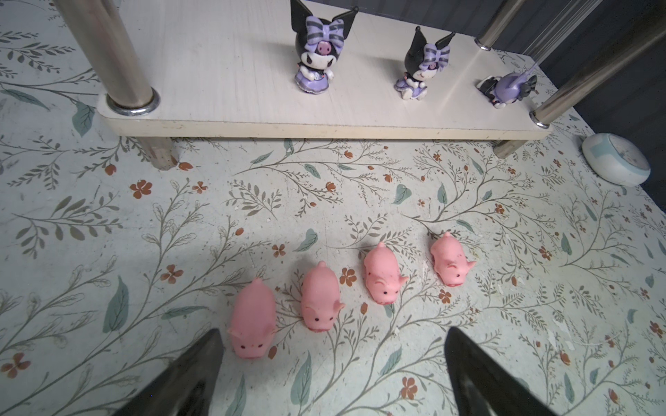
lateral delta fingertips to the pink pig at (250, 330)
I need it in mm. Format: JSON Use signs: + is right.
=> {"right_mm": -55}
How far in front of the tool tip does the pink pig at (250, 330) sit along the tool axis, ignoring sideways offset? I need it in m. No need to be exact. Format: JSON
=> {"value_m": 0.05}
